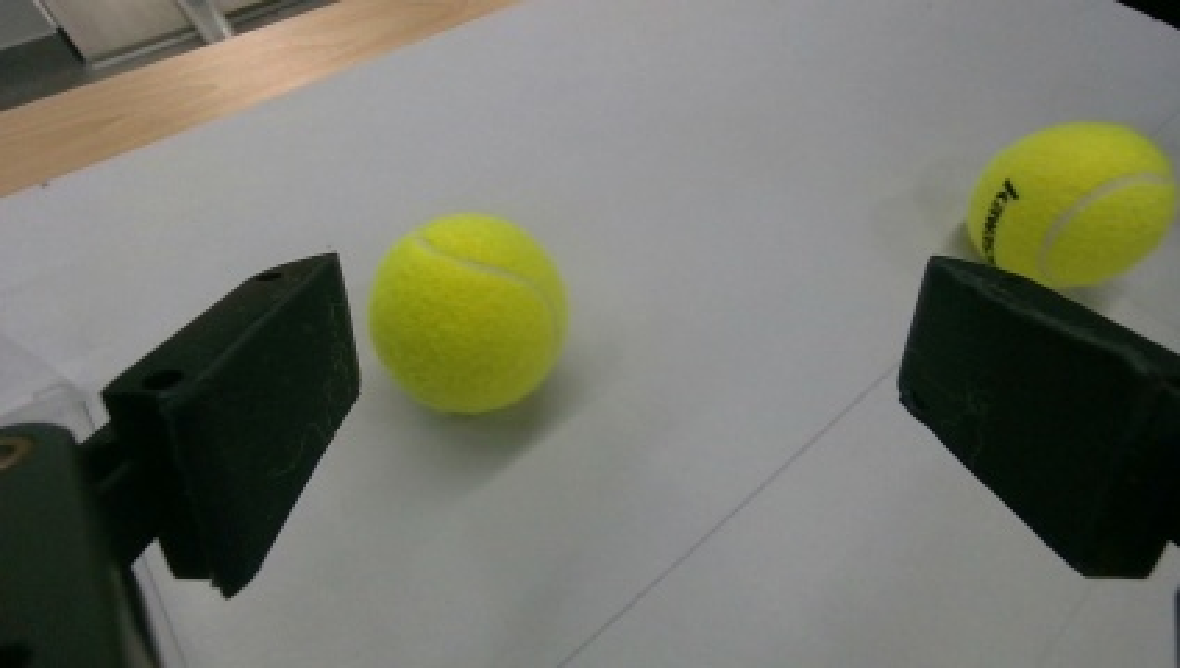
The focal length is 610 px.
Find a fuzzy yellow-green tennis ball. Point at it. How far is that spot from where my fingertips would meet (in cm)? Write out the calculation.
Where the fingertips would meet: pixel (616, 308), depth ≈ 10.8 cm
Fuzzy yellow-green tennis ball: pixel (1070, 215), depth ≈ 22.4 cm
Ahead = object depth - fingertip depth = 22.4 - 10.8 = 11.6 cm
Right of the fingertips ≈ 17.5 cm
Down from the fingertips ≈ -4.0 cm
Total distance = √(ahead² + right² + down²) = √(11.6² + 17.5² + (-4.0)²) = 21.4 cm
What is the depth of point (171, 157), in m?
0.287
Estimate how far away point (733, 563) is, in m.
0.197
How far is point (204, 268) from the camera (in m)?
0.252
